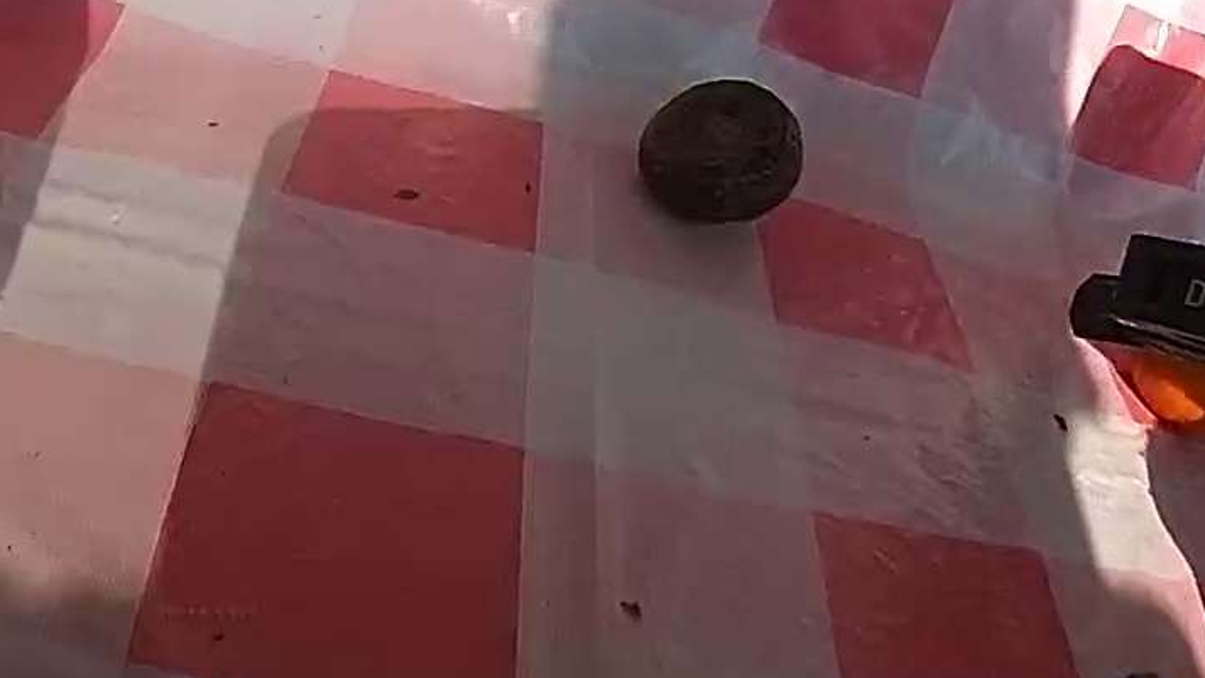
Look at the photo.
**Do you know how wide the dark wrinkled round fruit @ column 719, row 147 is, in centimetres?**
3.9 cm

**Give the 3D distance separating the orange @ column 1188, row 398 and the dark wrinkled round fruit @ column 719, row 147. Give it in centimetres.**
14.7 cm

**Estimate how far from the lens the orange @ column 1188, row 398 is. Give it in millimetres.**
264 mm

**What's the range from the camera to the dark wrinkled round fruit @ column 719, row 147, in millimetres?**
239 mm

